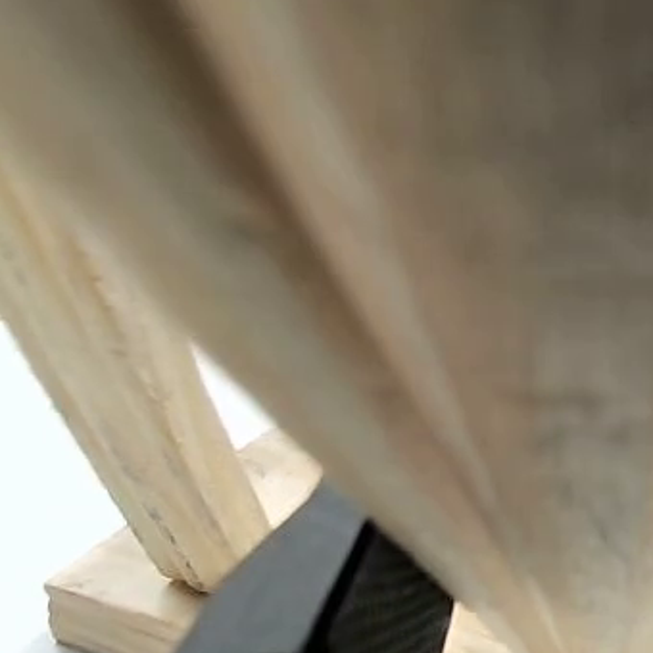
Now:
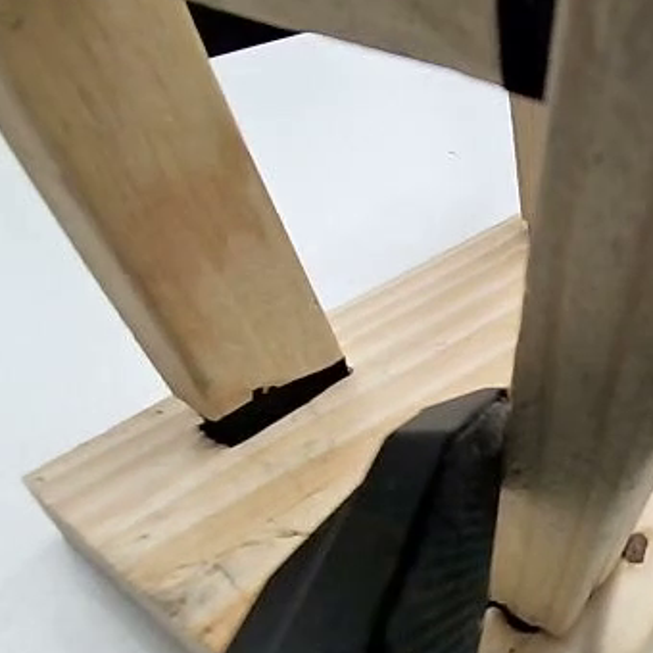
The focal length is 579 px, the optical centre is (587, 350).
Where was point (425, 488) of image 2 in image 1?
on the gripper
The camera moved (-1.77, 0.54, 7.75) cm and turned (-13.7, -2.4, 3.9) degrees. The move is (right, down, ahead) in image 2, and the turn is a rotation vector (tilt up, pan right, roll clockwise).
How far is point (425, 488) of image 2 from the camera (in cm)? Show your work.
In image 1: it moves with the camera, so can't triangulate
Depth ≈ 6.8 cm
